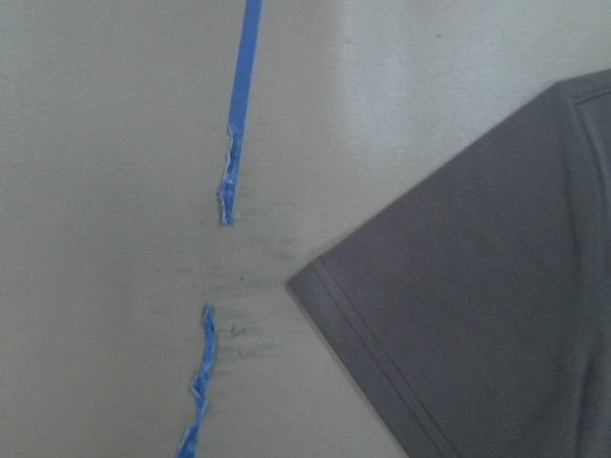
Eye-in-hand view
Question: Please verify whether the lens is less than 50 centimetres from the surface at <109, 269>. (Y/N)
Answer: Y

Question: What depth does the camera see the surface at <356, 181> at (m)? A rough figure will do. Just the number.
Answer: 0.27

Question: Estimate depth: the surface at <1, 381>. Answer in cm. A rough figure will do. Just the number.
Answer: 23

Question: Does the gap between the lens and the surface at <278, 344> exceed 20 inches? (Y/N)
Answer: N

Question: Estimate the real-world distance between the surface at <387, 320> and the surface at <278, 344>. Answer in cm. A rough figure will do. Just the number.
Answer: 6

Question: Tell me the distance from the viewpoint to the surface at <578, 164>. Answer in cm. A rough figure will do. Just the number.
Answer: 28

